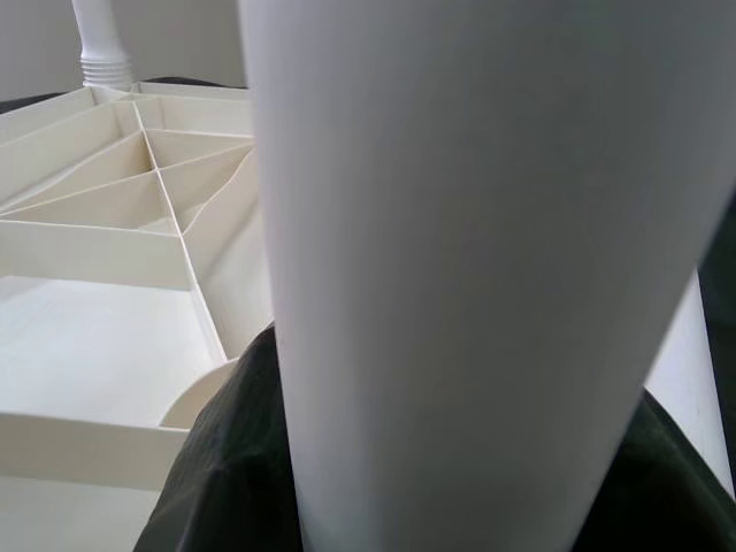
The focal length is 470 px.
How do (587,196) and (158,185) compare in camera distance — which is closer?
(587,196)

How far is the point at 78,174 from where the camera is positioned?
29.0cm

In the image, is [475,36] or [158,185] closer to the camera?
[475,36]

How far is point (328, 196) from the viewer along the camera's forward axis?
4.8 cm

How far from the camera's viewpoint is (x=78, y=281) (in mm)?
246

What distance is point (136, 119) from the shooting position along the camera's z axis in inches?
16.49

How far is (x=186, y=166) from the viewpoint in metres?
0.313

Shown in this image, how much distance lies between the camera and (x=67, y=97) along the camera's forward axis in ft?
1.365

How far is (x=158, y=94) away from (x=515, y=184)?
51.2cm

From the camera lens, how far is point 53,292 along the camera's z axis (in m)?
0.237

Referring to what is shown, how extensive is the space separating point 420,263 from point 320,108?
1.8cm

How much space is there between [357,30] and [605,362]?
44 millimetres

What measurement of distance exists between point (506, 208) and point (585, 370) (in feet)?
0.075

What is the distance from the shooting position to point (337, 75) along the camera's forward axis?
4.2 cm

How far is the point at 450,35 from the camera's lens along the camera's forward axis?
38mm

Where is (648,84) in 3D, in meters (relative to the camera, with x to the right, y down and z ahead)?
(0.024, -0.016, 0.040)

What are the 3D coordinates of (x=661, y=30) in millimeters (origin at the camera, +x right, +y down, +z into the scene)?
(24, -19, 38)

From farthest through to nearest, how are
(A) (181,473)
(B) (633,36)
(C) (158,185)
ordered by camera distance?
(C) (158,185)
(A) (181,473)
(B) (633,36)

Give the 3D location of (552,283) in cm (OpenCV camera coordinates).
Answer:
(1.9, 0.1, 4.7)

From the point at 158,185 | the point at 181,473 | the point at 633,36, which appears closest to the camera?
the point at 633,36

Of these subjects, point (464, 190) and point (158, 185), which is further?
point (158, 185)
